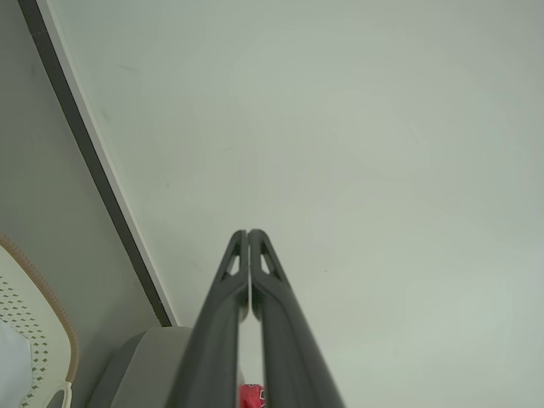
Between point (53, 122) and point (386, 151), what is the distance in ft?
2.509

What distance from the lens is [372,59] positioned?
582 millimetres

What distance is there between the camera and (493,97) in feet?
2.019

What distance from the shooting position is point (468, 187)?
0.712 meters

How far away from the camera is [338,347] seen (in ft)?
3.299

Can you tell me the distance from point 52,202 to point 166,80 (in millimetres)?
367

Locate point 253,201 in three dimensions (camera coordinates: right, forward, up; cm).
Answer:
(-5.0, 72.6, 0.6)

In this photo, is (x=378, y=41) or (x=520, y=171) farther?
(x=520, y=171)

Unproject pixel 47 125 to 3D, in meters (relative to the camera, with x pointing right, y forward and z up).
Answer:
(-0.494, 0.557, 0.175)

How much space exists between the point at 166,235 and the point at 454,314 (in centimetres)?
94.4

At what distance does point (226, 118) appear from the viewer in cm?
62.7

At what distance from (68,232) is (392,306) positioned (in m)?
0.950

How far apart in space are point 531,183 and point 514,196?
0.045 meters

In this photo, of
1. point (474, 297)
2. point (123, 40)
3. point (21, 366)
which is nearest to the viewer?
point (21, 366)

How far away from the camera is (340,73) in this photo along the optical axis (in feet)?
1.942

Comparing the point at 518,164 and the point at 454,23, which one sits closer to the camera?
the point at 454,23

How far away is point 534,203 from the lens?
0.728 meters

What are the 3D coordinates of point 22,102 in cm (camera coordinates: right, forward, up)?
(-50.1, 50.1, 20.8)

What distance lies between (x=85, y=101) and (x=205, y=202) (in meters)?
0.368

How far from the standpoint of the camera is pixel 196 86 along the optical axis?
594 millimetres

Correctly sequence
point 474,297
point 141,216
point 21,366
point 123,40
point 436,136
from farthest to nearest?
point 474,297, point 141,216, point 436,136, point 123,40, point 21,366

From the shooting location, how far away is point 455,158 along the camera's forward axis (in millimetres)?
678

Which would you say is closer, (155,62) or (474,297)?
(155,62)
